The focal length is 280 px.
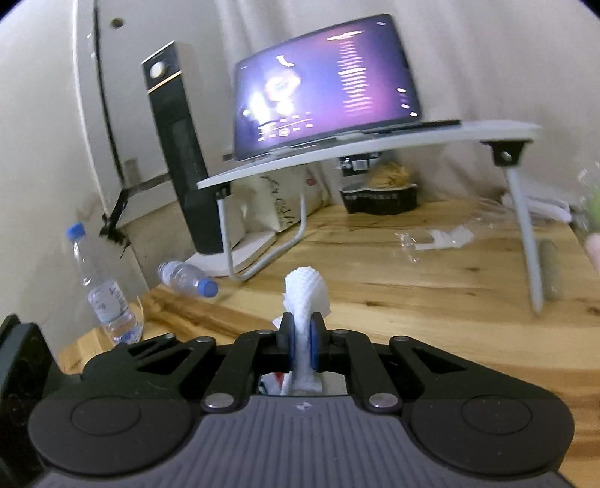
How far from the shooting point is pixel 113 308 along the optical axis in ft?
1.20

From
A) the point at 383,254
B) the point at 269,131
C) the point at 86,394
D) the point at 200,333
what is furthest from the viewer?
the point at 383,254

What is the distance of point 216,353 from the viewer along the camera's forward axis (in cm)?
8.3

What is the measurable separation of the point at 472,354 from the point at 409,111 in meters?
0.25

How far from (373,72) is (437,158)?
0.41m

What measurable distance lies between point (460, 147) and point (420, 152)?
0.10 m

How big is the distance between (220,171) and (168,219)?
230mm

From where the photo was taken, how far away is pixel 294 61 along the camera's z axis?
0.962ft

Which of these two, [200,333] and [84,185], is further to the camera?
[84,185]

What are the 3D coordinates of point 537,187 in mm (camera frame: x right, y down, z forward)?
(507, -144, 426)

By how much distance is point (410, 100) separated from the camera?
23.8 cm

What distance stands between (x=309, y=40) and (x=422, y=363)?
0.38 meters

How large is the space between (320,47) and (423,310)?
34.6 cm

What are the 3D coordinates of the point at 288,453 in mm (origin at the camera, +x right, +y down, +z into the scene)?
(-2, 36, 41)

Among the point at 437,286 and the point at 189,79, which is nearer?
the point at 437,286

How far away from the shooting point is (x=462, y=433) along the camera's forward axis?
0.135 ft

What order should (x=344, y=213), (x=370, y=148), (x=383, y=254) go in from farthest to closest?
1. (x=344, y=213)
2. (x=383, y=254)
3. (x=370, y=148)

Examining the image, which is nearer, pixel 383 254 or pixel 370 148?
pixel 370 148

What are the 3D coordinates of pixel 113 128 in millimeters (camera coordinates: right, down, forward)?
(-476, -317, 530)

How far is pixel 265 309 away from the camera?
15.76 inches

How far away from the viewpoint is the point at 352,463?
0.127ft

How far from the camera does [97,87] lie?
46.5cm

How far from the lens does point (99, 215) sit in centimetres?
53.4
